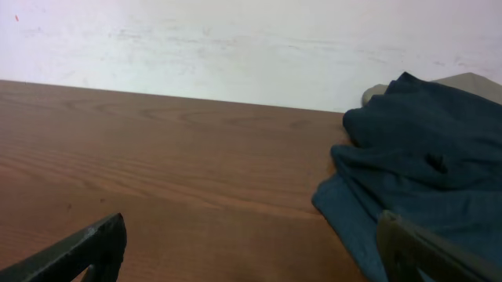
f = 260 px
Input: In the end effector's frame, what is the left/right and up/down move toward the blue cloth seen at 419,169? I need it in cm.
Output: 20.2 centimeters right; 8.6 centimeters down.
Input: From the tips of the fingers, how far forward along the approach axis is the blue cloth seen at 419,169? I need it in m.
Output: 0.188 meters.
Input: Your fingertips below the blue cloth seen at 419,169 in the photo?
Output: Yes.
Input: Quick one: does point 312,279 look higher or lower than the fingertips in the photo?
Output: Lower.
